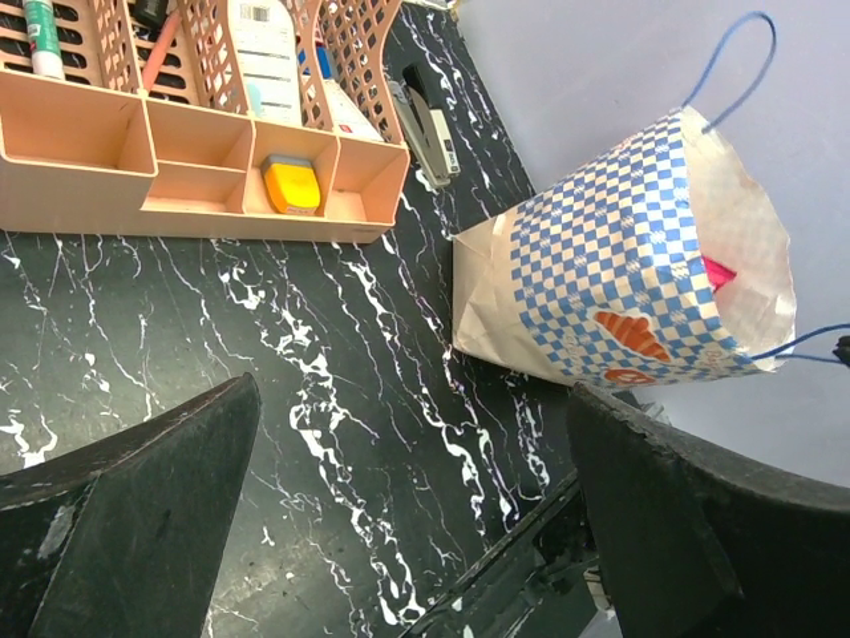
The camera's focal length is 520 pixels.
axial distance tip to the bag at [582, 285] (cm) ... 24.6
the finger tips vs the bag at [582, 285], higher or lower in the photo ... lower
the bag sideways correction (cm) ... right by 15.0
